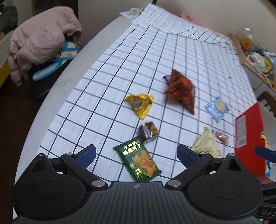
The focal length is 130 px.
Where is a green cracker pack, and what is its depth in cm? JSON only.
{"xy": [138, 159], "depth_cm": 22.1}
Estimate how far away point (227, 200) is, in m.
0.04
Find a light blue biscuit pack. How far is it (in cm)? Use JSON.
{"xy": [216, 108], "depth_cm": 32.2}
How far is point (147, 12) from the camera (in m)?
0.58
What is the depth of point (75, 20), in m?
0.66
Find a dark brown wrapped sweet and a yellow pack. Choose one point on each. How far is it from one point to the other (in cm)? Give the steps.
Dark brown wrapped sweet: at (148, 131), depth ≈ 23.6 cm
Yellow pack: at (140, 104), depth ≈ 26.0 cm
Offset in the image plane ≈ 5.4 cm
Depth offset = 26.0 − 23.6 = 2.4 cm
Total distance = √(offset in the image plane² + depth offset²) = √(5.4² + 2.4²) = 5.9 cm
